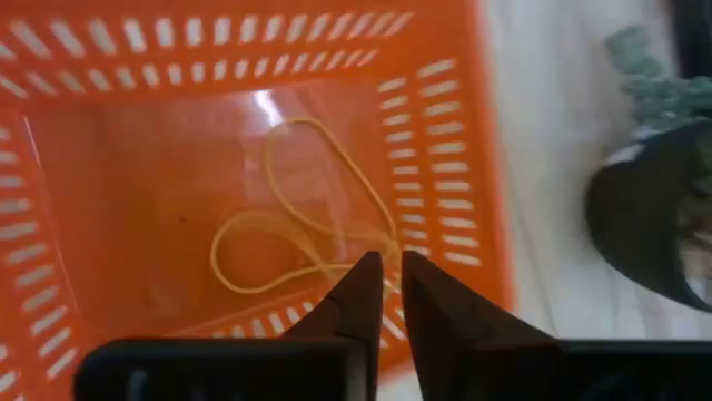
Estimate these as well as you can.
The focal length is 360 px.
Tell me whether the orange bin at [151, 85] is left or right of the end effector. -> left
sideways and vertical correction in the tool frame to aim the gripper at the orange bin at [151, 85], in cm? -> 7.6 to the left and 5.1 up
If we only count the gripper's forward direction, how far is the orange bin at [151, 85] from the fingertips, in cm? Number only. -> 2.4
